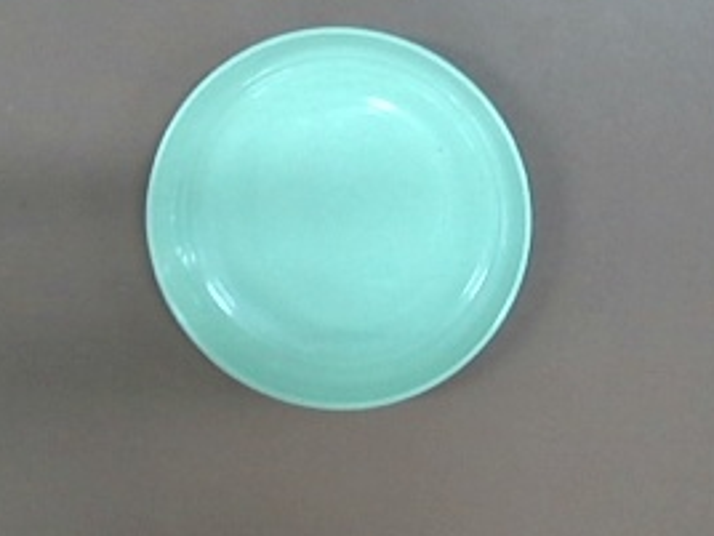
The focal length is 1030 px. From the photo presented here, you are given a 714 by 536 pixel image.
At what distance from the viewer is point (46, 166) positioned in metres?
0.565

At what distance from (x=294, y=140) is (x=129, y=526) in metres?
0.245

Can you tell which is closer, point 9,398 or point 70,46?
point 70,46

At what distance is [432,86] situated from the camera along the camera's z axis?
530 millimetres

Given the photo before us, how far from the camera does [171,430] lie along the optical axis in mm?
590

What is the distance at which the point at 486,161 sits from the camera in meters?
0.535

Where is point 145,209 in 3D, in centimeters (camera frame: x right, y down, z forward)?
(-11.4, -3.2, 56.5)

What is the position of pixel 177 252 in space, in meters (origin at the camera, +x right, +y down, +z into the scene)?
(-0.094, -0.008, 0.550)

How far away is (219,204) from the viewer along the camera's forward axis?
55.6cm

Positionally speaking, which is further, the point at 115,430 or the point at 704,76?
the point at 115,430

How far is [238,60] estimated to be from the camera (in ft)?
1.700

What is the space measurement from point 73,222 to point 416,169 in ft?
0.622

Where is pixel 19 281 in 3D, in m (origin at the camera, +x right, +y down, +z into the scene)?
(-0.185, 0.007, 0.580)

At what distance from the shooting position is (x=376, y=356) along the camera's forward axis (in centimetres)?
56.2

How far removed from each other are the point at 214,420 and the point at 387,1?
249mm

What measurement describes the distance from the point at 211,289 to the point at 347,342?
7.9 cm

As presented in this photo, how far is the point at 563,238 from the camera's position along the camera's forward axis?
54.7cm

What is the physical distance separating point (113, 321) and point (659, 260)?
0.300 meters

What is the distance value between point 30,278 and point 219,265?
10.8 centimetres

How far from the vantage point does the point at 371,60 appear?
53.0 centimetres
